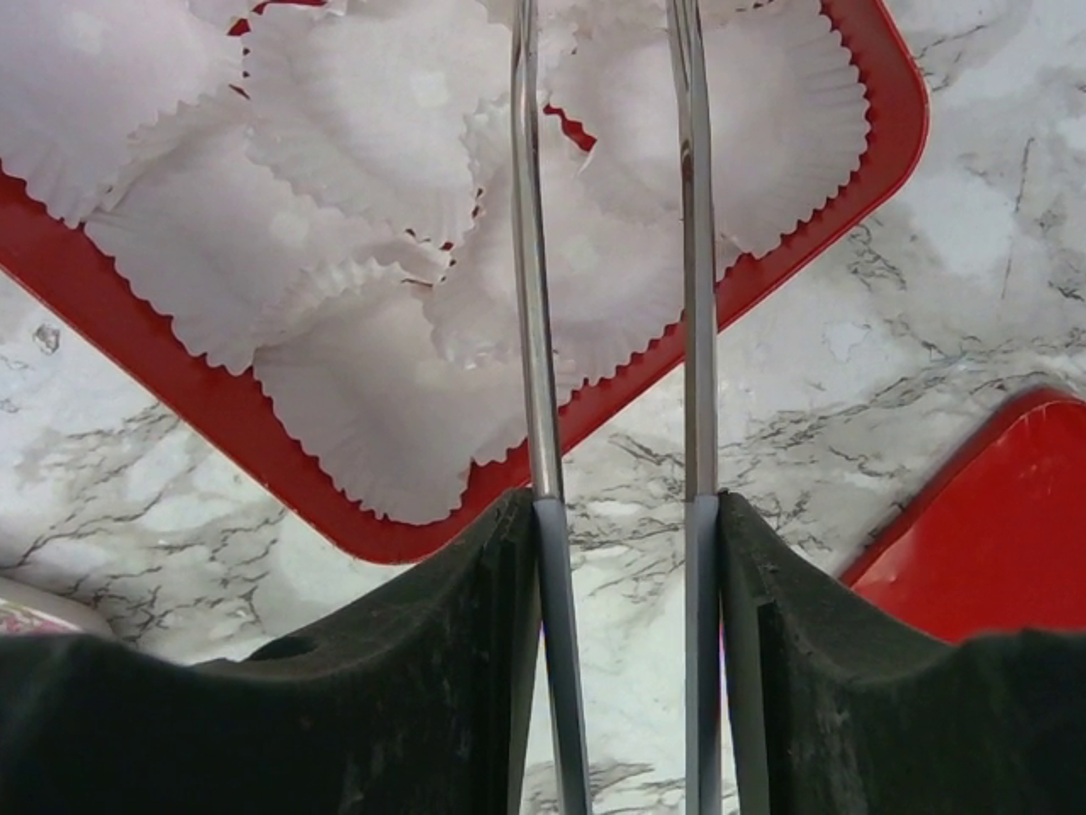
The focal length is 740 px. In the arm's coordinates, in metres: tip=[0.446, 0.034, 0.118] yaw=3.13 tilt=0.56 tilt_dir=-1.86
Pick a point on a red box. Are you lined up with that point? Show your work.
Red box: at (44, 253)
Where the gripper would land: (605, 422)
Gap right in the picture ≈ -0.125 m
Gap up in the picture ≈ 0.049 m
Picture right, in the arm's axes = (cos(yaw), sin(yaw)) = (cos(3.13), sin(3.13)) = (-1.000, 0.012)
Picture up, in the arm's axes = (-sin(yaw), cos(yaw)) = (-0.012, -1.000)
Move = gap right * picture right + gap up * picture up = -0.125 * (-1.000, 0.012) + 0.049 * (-0.012, -1.000) = (0.124, -0.051) m
New position = tip + move = (0.446, 0.034) + (0.124, -0.051) = (0.570, -0.017) m
Length of the move = sqrt(0.124^2 + (-0.051)^2) = 0.134 m
Lined up (within 0.02 m)? 0.134 >= 0.02, so no
